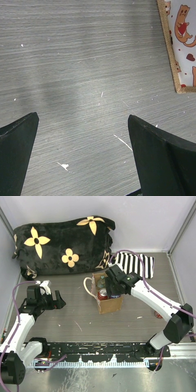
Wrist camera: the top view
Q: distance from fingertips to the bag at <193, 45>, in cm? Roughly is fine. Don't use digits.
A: Twenty-three centimetres.
